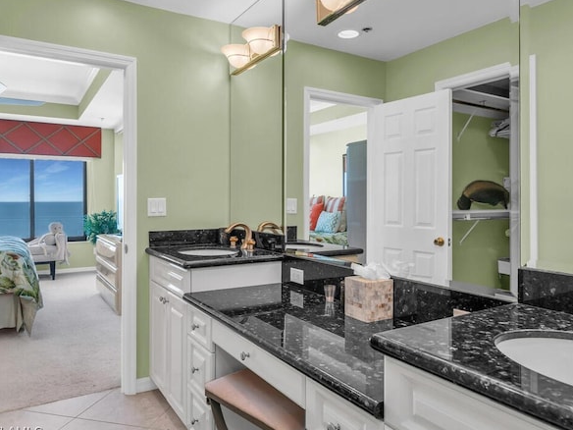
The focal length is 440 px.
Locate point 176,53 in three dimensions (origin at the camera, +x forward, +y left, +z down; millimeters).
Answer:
(2932, 749, -1094)

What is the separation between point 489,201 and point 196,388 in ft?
4.93

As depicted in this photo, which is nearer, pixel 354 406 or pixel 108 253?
pixel 354 406

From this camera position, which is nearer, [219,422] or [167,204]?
[219,422]

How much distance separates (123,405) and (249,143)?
1.83 m

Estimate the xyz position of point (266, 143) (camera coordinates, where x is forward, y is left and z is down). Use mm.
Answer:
(2806, 130, -459)

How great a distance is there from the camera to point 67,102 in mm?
6847

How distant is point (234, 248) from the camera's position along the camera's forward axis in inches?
113

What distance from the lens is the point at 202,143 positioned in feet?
10.00

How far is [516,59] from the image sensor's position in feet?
4.49

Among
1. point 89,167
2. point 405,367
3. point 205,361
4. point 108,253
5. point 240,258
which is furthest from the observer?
point 89,167

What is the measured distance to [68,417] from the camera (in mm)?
2491

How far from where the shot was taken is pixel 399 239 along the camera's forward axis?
168 centimetres

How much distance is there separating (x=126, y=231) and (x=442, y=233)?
2.07 meters

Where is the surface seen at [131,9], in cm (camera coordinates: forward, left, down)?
(278, 99, -132)

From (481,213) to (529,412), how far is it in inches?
33.6

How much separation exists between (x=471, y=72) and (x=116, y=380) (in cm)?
287

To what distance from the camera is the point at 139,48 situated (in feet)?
9.23

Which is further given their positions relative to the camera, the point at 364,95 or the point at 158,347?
the point at 158,347

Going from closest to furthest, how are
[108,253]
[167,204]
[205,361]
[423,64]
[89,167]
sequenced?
[423,64], [205,361], [167,204], [108,253], [89,167]

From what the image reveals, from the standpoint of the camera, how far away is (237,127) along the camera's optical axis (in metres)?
3.06

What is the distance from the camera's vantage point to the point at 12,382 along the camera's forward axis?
117 inches

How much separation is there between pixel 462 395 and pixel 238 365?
1.29m
